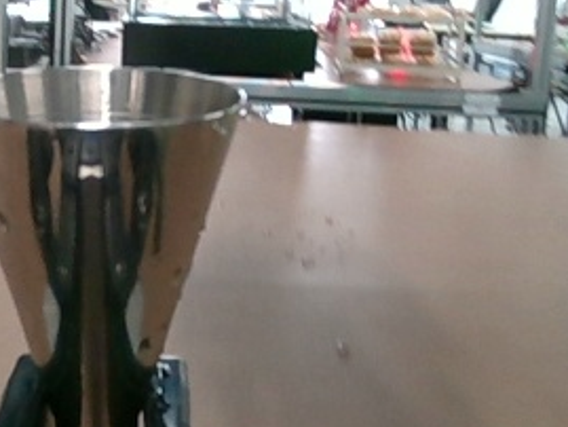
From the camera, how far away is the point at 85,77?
150mm

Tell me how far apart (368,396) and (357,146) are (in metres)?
0.757

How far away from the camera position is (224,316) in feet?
1.898

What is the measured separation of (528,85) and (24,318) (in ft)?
6.785

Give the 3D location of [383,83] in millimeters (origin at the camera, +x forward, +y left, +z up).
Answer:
(2091, -244, 327)

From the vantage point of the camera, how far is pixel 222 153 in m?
0.126

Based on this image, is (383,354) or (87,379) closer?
(87,379)

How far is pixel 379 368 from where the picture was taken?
527 mm

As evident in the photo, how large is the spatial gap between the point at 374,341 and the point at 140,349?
442 millimetres

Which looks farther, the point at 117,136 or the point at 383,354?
the point at 383,354

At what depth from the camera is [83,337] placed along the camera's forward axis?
129mm

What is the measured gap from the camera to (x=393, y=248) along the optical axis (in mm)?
762

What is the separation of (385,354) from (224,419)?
0.456ft

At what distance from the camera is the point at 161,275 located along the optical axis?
0.127 metres

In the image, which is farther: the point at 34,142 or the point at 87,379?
the point at 87,379

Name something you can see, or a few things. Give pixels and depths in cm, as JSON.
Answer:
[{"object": "jigger", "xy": [93, 178], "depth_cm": 11.4}]

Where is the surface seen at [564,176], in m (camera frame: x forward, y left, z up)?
(1.130, -0.358, 0.051)

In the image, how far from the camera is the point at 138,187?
0.116 meters
